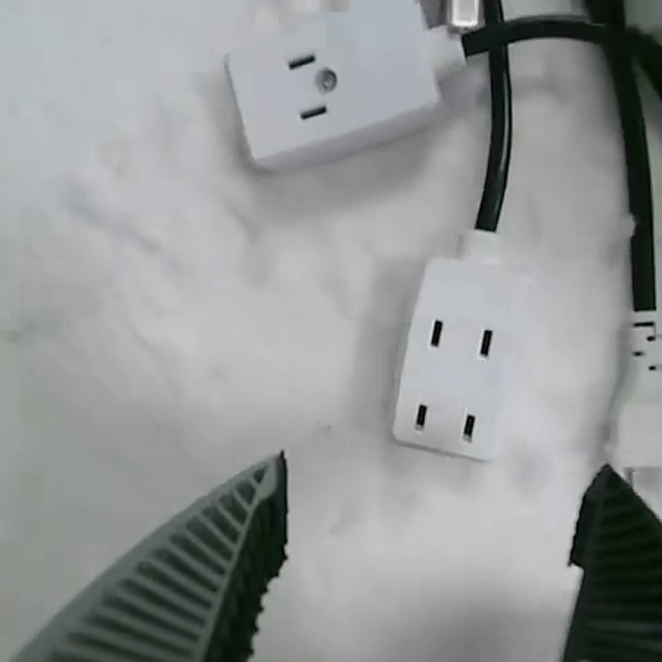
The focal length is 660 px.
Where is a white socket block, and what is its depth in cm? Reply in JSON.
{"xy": [454, 361], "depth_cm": 16.5}
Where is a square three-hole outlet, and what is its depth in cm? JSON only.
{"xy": [326, 89], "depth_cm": 16.6}
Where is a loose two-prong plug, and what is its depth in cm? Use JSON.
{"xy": [653, 434], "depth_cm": 17.0}
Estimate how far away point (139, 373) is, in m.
0.209
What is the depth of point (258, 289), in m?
0.194
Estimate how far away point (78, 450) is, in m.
0.219
